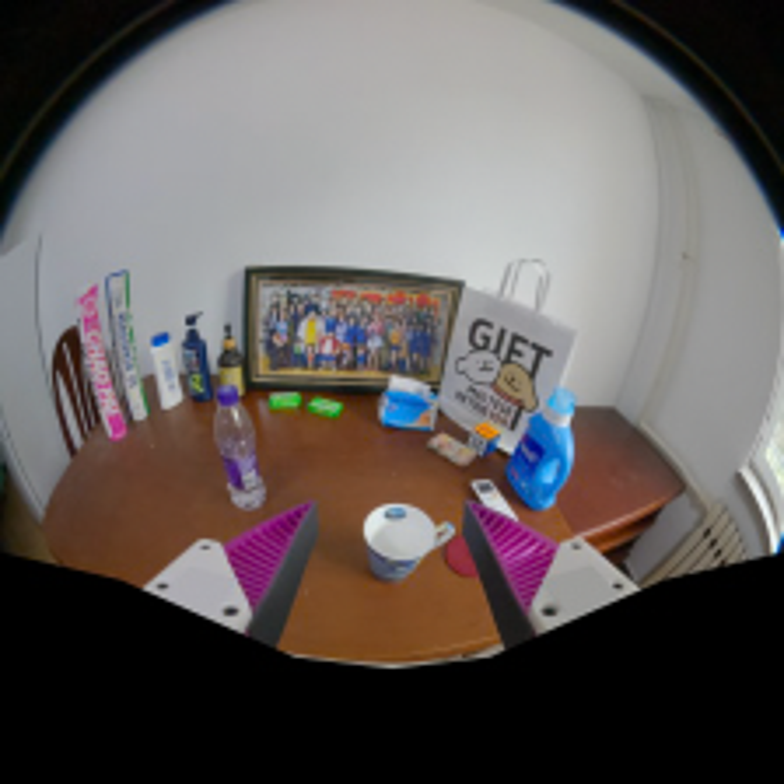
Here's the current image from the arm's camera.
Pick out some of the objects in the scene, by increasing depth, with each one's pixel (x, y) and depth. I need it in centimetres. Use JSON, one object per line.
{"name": "white mug", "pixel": [397, 537], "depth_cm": 39.3}
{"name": "purple plastic bottle", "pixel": [232, 425], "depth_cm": 40.3}
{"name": "red coaster", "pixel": [456, 554], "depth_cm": 45.0}
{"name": "blue detergent bottle", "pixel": [540, 463], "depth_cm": 53.4}
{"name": "white remote control", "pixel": [488, 491], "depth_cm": 57.8}
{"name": "dark blue pump bottle", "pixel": [194, 348], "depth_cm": 65.2}
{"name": "white shampoo bottle", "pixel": [169, 386], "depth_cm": 65.6}
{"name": "white gift bag", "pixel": [505, 358], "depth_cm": 66.0}
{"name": "green small box", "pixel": [278, 400], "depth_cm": 75.7}
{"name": "green small box", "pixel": [323, 407], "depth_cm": 75.9}
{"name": "blue tissue pack", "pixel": [400, 407], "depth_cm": 76.0}
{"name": "framed group photo", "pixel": [306, 327], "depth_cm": 79.4}

